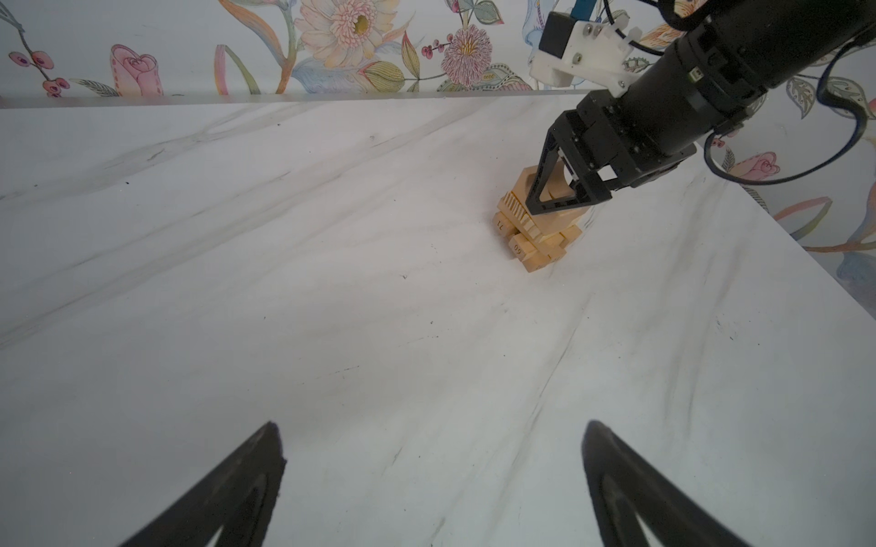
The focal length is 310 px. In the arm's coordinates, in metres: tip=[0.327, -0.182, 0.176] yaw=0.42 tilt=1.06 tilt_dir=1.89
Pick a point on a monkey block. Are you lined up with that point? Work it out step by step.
Monkey block: pixel (539, 236)
Going straight down, the gripper lands at: (389, 466)
Gap right in the picture ≈ 0.132 m
Gap up in the picture ≈ 0.182 m
Picture right, in the arm's axes = (cos(yaw), sin(yaw)) = (cos(0.42), sin(0.42)) = (0.913, 0.408)
Picture up, in the arm's axes = (-sin(yaw), cos(yaw)) = (-0.408, 0.913)
Move = gap right × picture right + gap up × picture up = 0.132 × (0.913, 0.408) + 0.182 × (-0.408, 0.913) = (0.046, 0.220) m
Goal = tip + move = (0.327, -0.182) + (0.046, 0.220) = (0.373, 0.038) m
Distance to move = √(0.046² + 0.220²) = 0.225 m
Lined up (within 0.02 m)? 0.225 ≥ 0.02, so no
